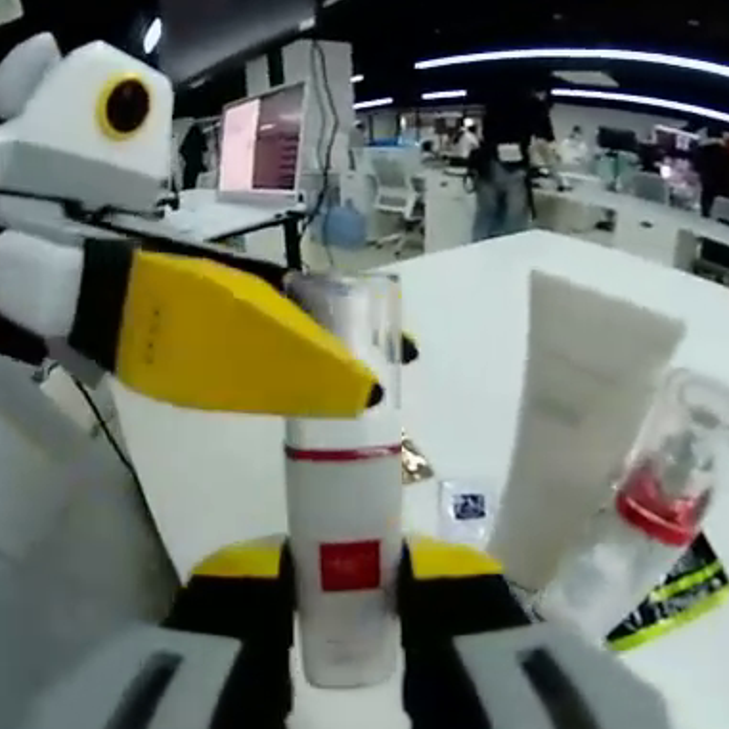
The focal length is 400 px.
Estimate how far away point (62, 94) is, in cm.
8.6
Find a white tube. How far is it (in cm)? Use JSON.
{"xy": [576, 418], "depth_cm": 12.8}
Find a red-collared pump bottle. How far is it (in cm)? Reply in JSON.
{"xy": [643, 513], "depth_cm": 10.4}
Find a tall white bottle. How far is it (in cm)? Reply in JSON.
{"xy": [345, 561], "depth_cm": 8.8}
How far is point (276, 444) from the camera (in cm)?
33.9
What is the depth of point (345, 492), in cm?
8.8
